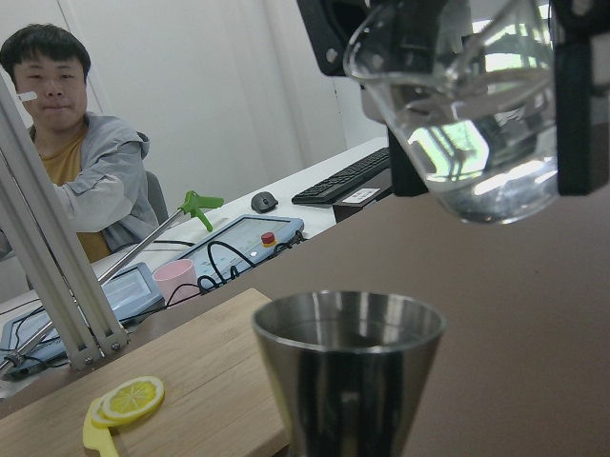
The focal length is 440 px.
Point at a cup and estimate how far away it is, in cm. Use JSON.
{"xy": [348, 356], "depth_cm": 10.9}
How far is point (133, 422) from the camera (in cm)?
40.5
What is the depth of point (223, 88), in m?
2.591
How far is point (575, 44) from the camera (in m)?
0.122
